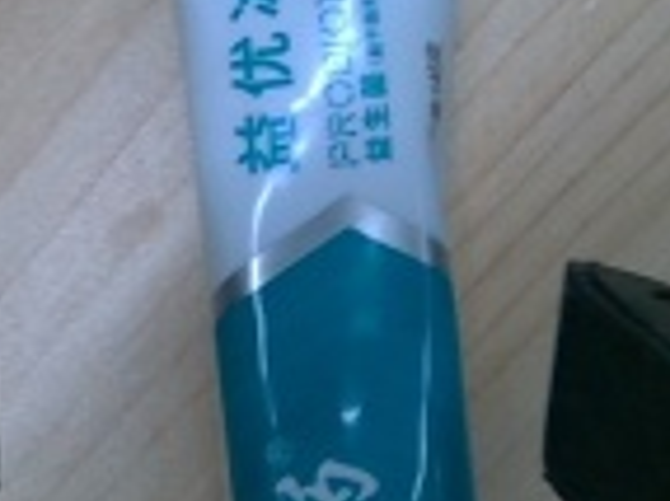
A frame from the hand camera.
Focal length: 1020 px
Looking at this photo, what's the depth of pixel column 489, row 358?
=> Approximately 154 mm.
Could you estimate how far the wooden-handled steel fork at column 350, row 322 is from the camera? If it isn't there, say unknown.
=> unknown
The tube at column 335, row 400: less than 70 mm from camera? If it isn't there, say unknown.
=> No.
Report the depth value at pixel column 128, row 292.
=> It's about 152 mm away.
